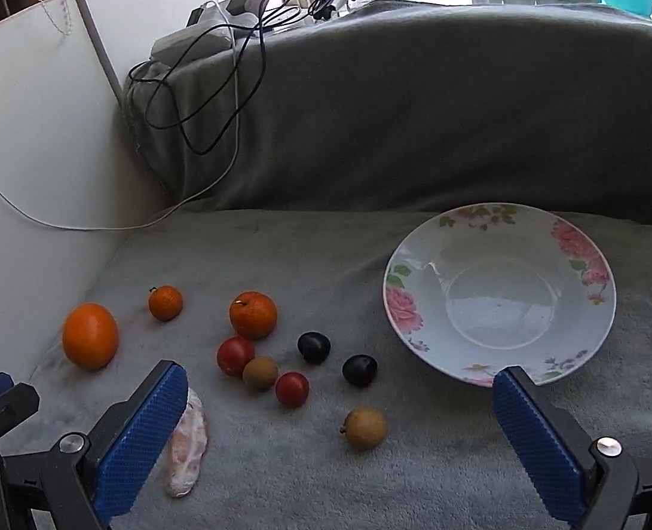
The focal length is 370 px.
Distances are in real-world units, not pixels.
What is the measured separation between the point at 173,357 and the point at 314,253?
17.0cm

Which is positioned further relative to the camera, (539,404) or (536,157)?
(536,157)

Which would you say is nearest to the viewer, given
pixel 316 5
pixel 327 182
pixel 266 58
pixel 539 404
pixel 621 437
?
pixel 539 404

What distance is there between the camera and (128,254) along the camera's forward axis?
464 millimetres

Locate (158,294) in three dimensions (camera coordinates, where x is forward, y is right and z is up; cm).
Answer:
(34.3, -16.8, -3.0)

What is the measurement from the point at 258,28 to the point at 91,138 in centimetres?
27.8

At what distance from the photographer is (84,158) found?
414 millimetres

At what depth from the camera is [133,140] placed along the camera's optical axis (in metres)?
0.48

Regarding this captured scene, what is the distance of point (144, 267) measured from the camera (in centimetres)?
43.1

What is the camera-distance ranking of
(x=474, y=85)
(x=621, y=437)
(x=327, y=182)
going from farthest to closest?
(x=327, y=182) > (x=474, y=85) > (x=621, y=437)

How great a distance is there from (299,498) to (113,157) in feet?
1.63

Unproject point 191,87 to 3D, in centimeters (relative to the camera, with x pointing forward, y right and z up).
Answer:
(39.1, -16.5, 21.5)

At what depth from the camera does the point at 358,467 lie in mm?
204

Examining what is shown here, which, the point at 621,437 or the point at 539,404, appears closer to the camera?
the point at 539,404

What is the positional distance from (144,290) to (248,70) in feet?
0.91

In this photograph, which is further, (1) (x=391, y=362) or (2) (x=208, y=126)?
(2) (x=208, y=126)

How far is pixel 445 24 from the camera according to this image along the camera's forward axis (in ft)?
0.85

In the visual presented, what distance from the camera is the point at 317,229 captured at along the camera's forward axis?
15.37 inches

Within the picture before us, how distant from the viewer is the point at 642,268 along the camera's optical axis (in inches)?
9.27

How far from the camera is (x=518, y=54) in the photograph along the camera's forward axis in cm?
24.8

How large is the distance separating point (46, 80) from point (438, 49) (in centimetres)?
47.1

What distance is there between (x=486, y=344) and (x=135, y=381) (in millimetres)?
302

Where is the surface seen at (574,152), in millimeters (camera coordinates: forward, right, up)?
(283, 238, 109)
